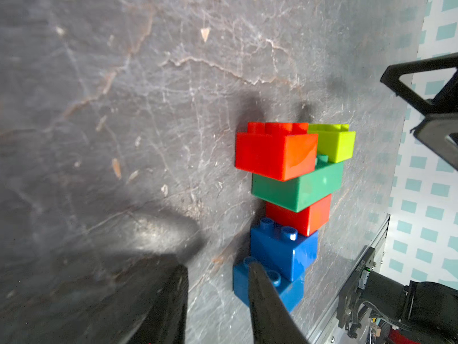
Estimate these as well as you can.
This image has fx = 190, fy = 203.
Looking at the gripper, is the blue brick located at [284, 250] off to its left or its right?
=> right
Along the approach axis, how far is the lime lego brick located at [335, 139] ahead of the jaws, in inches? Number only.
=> 2.1
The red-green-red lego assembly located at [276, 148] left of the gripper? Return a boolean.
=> false
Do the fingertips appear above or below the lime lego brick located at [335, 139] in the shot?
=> below
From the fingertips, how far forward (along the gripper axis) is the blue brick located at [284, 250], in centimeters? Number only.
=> 1.9
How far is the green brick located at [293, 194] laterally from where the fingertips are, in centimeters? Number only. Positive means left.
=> -4.2
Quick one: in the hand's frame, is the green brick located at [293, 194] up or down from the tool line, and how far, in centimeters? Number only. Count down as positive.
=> -2.8
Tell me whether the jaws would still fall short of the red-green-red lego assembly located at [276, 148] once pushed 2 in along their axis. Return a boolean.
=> false
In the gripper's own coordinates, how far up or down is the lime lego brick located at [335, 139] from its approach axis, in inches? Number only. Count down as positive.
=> -1.9
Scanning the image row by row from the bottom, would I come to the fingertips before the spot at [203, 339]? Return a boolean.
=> false
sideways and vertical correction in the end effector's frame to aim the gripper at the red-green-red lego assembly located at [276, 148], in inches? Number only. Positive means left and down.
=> [-1.1, -2.1]
